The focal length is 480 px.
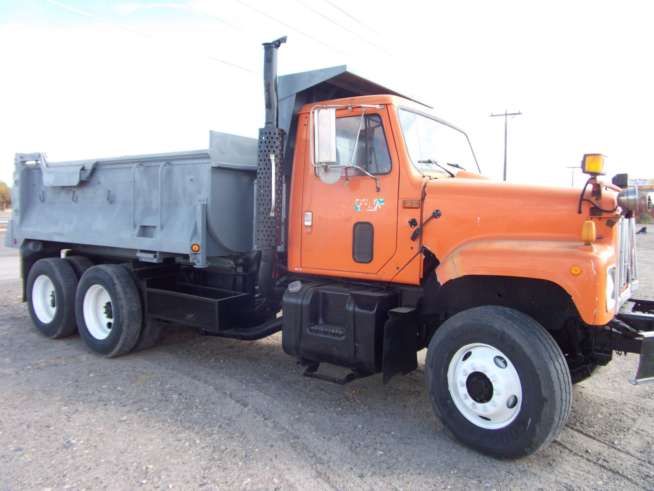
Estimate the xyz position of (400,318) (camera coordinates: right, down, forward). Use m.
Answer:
(0.63, 0.63, 4.09)

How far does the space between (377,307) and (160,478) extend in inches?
81.2

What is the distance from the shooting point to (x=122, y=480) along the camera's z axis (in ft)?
10.4

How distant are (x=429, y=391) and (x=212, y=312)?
247 centimetres

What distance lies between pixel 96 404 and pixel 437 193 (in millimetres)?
3591

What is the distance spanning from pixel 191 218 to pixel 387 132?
90.8 inches

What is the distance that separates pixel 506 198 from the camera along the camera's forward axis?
366 cm

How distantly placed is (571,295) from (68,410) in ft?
13.8

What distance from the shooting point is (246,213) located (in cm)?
528

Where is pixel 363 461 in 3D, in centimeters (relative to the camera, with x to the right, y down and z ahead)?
(26, 155, 345)

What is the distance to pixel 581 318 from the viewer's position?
3381mm

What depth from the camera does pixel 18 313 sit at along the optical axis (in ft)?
26.7

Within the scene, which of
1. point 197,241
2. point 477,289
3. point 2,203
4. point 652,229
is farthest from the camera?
point 2,203

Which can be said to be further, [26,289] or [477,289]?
[26,289]

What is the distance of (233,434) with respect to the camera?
12.5 ft

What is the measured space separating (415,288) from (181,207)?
2744mm

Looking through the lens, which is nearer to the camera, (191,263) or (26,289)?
(191,263)

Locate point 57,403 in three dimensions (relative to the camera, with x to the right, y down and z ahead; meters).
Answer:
(-2.48, 1.45, 4.42)

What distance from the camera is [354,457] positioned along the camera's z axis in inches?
138

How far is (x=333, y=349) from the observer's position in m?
4.28

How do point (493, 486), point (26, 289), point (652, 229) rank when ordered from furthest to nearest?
point (652, 229) → point (26, 289) → point (493, 486)

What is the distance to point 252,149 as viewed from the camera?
17.5 ft

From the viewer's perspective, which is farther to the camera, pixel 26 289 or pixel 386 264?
pixel 26 289
